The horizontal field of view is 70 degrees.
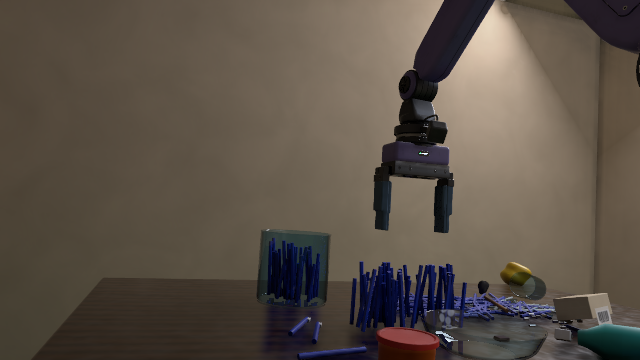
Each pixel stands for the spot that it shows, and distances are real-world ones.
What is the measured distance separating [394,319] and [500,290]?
791mm

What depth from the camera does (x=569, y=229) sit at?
10.297ft

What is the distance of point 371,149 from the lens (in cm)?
270.3

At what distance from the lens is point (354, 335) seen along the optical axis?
0.905 meters

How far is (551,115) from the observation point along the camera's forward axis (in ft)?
10.275

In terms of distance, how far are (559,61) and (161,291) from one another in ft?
10.080

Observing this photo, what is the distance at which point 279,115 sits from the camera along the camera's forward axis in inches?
99.93

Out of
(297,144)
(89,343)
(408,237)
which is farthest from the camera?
(408,237)

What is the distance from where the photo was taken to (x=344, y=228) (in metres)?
2.629

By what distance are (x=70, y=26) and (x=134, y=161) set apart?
2.360 ft

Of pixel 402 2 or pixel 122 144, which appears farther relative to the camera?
pixel 402 2

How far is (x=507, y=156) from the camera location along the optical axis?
3.004 m

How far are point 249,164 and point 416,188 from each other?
1027 mm

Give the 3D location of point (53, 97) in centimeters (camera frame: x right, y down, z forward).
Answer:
(-128.1, -39.6, 219.6)

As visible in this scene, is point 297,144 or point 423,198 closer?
point 297,144

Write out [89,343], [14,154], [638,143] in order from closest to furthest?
[89,343] → [14,154] → [638,143]

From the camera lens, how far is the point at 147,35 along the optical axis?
7.679 feet

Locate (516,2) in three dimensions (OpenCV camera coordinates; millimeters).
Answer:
(1313, -1186, 3055)

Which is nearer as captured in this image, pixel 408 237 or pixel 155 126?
pixel 155 126

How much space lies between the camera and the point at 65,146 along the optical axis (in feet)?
7.229

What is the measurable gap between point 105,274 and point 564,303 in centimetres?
200.2

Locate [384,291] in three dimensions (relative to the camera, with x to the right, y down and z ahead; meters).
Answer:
(0.134, 0.232, 0.952)

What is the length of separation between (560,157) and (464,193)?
0.817m
